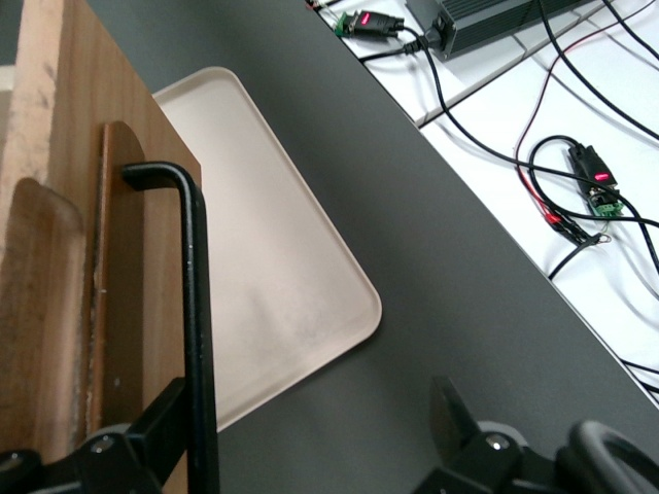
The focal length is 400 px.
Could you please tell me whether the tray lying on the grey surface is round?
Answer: No, it's rectangular with rounded corners.
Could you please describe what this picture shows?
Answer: A wooden object with a black metal bar is seen up close above a pale tray on a dark grey surface, with cables and small electronic devices on a white surface nearby.
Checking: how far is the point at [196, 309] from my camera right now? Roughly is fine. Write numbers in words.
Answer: Fourteen centimetres
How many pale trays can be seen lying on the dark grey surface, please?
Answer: There is one pale tray on the dark grey surface.
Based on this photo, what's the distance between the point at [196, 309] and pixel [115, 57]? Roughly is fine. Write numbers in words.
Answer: Twelve centimetres
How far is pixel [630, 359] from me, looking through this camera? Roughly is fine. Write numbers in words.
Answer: Forty centimetres
